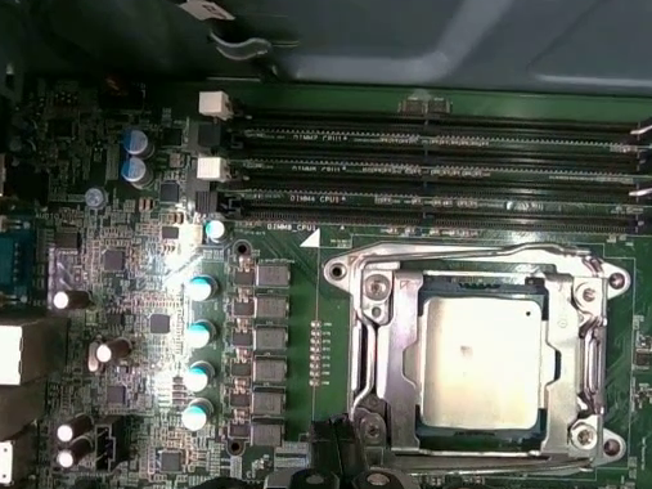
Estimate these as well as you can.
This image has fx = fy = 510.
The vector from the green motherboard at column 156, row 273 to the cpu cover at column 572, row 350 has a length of 0.139m.
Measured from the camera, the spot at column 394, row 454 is 0.164m away.
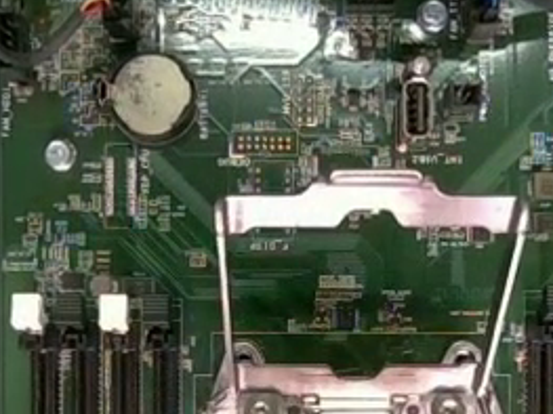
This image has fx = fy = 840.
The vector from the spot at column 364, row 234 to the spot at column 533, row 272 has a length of 0.044m.
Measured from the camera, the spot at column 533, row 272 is 0.210m away.
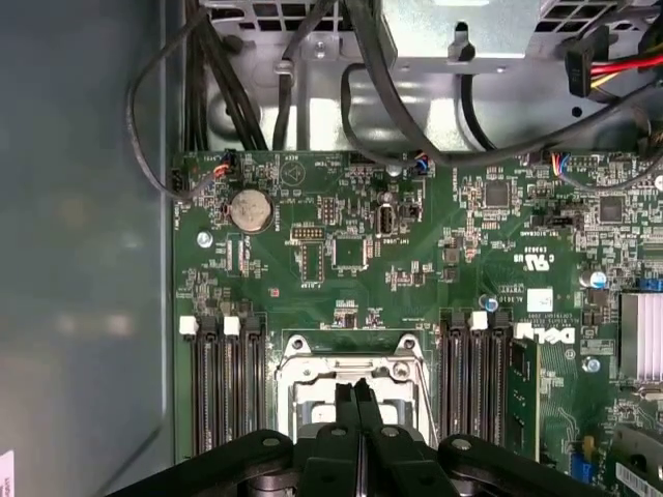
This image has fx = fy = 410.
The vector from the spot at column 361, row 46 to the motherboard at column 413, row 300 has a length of 0.120m.
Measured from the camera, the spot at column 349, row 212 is 0.204m away.
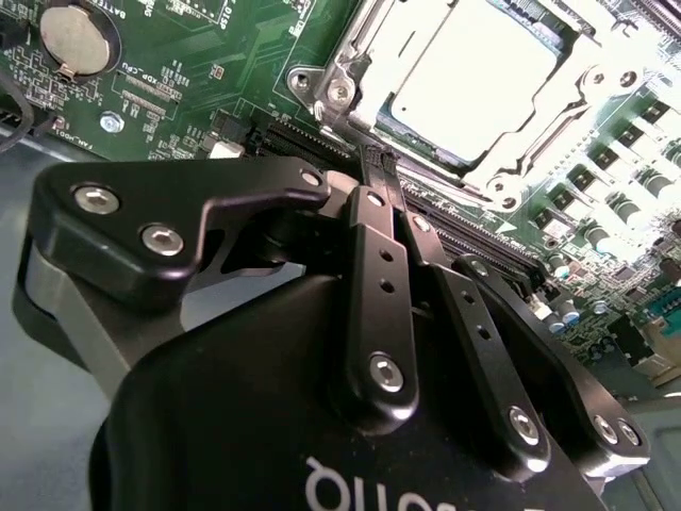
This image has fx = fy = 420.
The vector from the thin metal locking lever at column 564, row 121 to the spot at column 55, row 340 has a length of 0.162m.
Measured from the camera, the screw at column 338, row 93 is 0.138m away.
